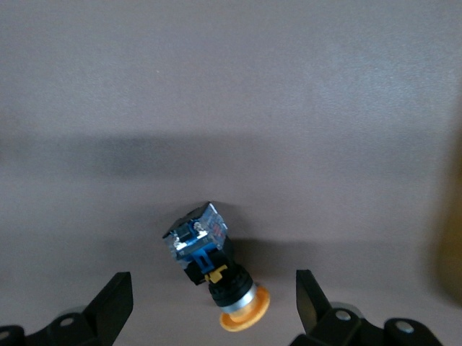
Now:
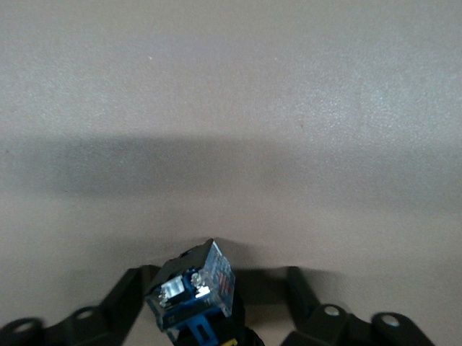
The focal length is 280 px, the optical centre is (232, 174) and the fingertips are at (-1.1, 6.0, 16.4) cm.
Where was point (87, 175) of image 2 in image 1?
[117, 159]
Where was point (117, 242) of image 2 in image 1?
[140, 207]
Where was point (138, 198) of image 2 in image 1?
[155, 174]
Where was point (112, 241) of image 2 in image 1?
[137, 206]
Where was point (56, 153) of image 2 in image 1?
[93, 144]
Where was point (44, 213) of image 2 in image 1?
[87, 189]
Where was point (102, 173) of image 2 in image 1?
[127, 157]
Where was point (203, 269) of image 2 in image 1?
[201, 218]
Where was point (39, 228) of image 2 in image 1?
[84, 200]
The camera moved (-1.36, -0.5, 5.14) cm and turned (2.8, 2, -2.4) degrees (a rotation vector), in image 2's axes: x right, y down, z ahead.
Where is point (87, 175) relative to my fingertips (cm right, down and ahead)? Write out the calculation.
Same point in image 1: (117, 159)
Lens distortion: small
With the camera's turn undone = (117, 159) rotated by (-2.8, -2, 2.4) degrees = (106, 168)
Parallax in x = 106 - 87 = 19 px
Pixels from centre = 106 - 232 = -126 px
Depth = (focal length * move right - pixels from centre * move ahead) / parallax = (280 * (-1.36) - (-126) * 5.14) / 19 = (-380.8 - (-647.64)) / 19 = 266.84 / 19 = 14.0 cm
Right of the camera = (x - centre x) * depth / focal length = (87 - 232) * 14.0 / 280 = -7.2 cm
Down from the camera = (y - centre y) * depth / focal length = (175 - 174) * 14.0 / 280 = 0.1 cm
Offset = (right, down, depth) - fingertips = (-7.2, 0.1, 14.0) - (-1.1, 6.0, 16.4) = (-6.1, -5.9, -2.4) cm
Is that point where the fingertips would close? no
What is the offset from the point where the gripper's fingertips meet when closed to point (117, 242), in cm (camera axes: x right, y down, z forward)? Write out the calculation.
Same point in image 1: (140, 207)
Lens distortion: small
With the camera's turn undone = (140, 207) rotated by (-2.8, -2, 2.4) degrees = (127, 217)
Parallax in y = 217 - 242 = -25 px
Pixels from centre = 217 - 174 = 43 px
Depth = (focal length * move down - pixels from centre * move ahead) / parallax = (280 * (-0.5) - 43 * 5.14) / (-25) = (-140 - 221.02) / (-25) = -361.02 / (-25) = 14.4 cm
Right of the camera = (x - centre x) * depth / focal length = (117 - 232) * 14.4 / 280 = -5.9 cm
Down from the camera = (y - centre y) * depth / focal length = (242 - 174) * 14.4 / 280 = 3.5 cm
Offset = (right, down, depth) - fingertips = (-5.9, 3.5, 14.4) - (-1.1, 6.0, 16.4) = (-4.8, -2.5, -2.0) cm
Is that point where the fingertips would close? no
